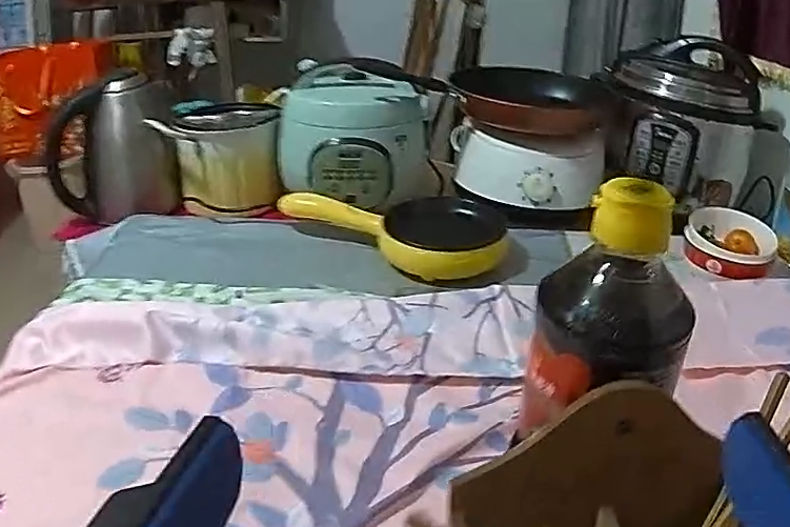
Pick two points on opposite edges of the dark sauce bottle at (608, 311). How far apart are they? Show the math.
Actual size: about 7.4 cm
Edge pixels: (535, 301), (694, 324)
Apparent size = sqrt((694 - 535)^2 + (324 - 301)^2) = 161 px
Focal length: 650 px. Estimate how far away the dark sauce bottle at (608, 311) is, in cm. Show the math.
Depth = focal length * actual size / apparent size = 650 * 7.4 / 161 = 29.9 cm
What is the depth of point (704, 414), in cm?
53.1
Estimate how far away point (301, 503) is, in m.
0.41
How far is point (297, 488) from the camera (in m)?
0.43
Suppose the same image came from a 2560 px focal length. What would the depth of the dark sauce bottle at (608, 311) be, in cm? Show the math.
Depth = focal length * actual size / apparent size = 2560 * 7.4 / 161 = 117.7 cm
